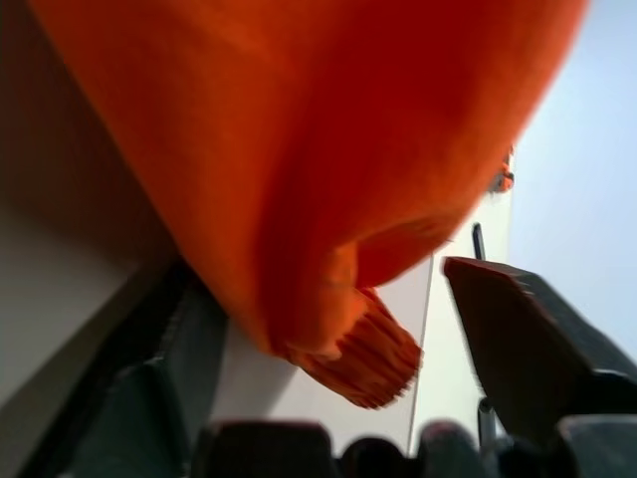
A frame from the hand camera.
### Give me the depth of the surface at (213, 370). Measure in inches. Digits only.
3

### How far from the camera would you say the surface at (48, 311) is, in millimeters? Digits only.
69

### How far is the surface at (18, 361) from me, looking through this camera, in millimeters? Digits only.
66

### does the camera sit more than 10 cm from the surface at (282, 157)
No.

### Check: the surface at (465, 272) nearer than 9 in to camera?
Yes.

